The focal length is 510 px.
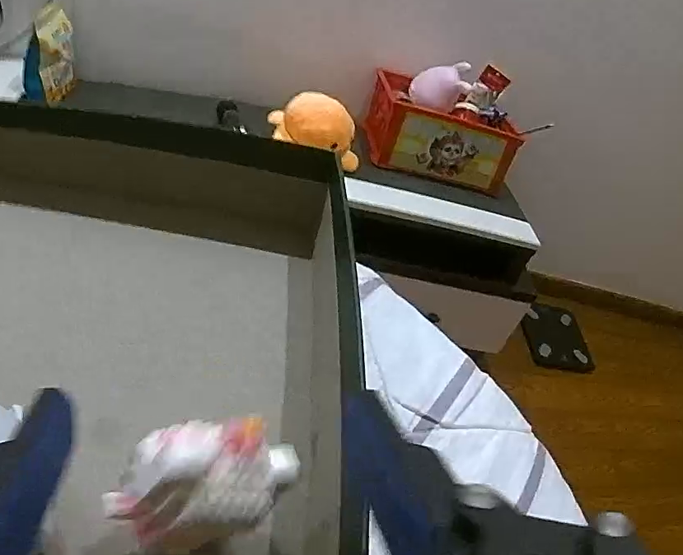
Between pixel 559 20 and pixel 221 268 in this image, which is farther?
pixel 559 20

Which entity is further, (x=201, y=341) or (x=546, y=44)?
(x=546, y=44)

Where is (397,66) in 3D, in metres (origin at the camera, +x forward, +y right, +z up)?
(1.156, 0.157, 0.501)

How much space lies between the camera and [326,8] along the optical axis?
1048mm

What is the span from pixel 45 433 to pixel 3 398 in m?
0.11

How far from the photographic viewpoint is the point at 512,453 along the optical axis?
8.66 inches

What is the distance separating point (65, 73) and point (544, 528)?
3.988ft

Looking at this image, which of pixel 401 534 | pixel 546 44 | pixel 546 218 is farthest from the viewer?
pixel 546 218

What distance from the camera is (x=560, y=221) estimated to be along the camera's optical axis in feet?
4.90

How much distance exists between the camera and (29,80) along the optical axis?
0.88 meters

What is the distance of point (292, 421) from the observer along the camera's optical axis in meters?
0.20

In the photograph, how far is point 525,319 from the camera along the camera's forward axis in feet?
4.90

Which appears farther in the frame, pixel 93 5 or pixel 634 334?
pixel 634 334

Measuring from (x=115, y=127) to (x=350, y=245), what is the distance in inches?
5.52

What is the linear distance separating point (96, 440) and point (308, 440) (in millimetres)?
79

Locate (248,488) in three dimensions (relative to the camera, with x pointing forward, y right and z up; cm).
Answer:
(12.3, -2.2, -5.5)

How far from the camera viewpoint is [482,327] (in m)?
1.16

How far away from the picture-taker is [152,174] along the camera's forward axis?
251mm

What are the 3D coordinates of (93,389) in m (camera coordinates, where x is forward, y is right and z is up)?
(0.178, -0.095, -0.045)

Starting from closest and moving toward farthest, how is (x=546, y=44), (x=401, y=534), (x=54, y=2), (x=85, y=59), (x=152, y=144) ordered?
1. (x=401, y=534)
2. (x=152, y=144)
3. (x=54, y=2)
4. (x=85, y=59)
5. (x=546, y=44)

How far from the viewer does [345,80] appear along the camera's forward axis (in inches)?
46.02

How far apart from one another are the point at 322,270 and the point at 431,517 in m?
0.17

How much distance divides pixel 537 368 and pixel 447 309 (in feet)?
1.53
